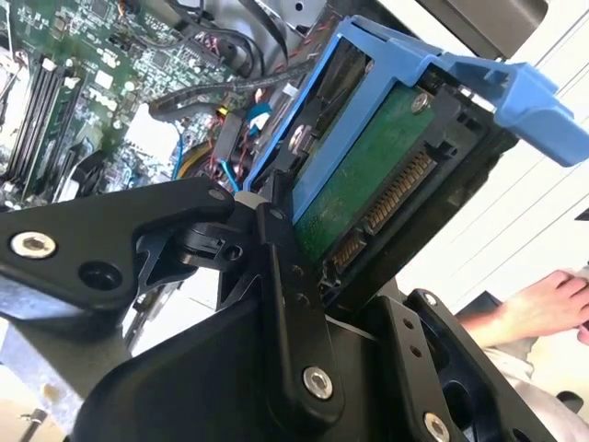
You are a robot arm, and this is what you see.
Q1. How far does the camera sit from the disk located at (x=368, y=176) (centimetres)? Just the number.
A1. 10.4

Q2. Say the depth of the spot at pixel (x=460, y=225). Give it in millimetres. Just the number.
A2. 423

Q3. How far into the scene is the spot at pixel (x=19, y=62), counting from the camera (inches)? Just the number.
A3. 13.0

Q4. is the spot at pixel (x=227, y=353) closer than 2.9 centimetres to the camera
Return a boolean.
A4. False

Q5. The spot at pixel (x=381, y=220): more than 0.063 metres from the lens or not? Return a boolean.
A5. True

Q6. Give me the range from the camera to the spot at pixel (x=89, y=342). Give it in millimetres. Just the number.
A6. 65

